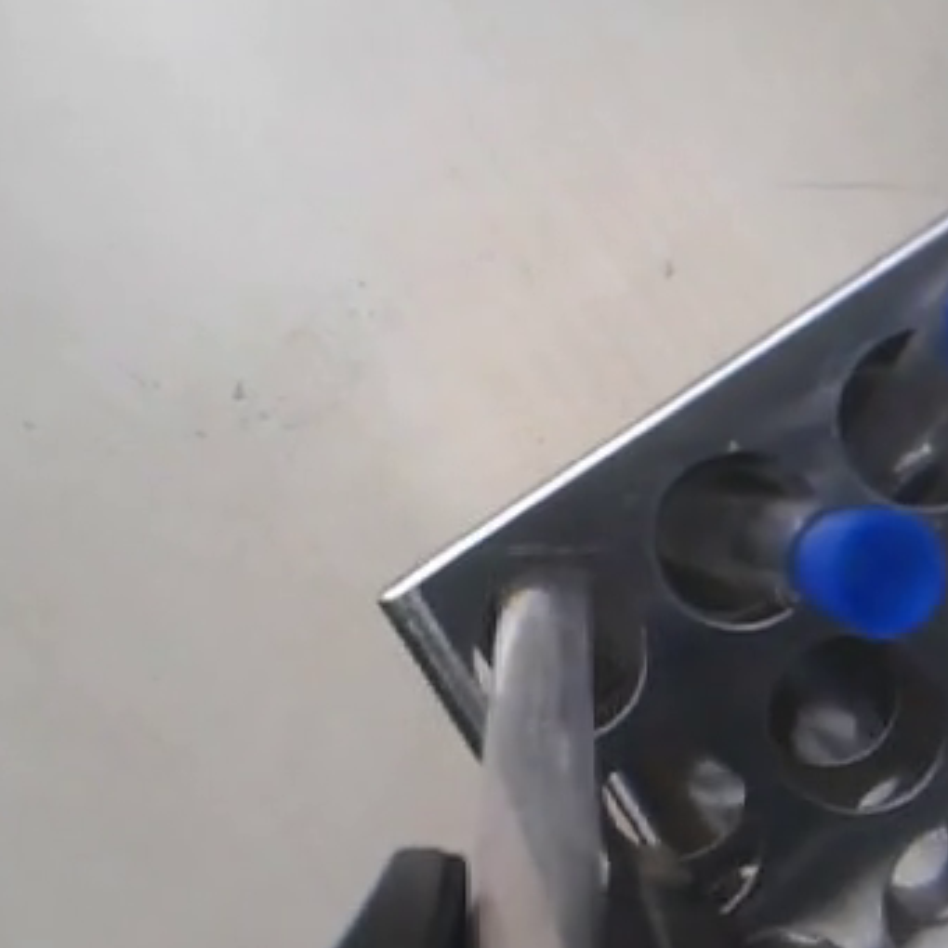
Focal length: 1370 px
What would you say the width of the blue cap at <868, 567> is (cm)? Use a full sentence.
The blue cap at <868, 567> has a width of 1.5 cm.

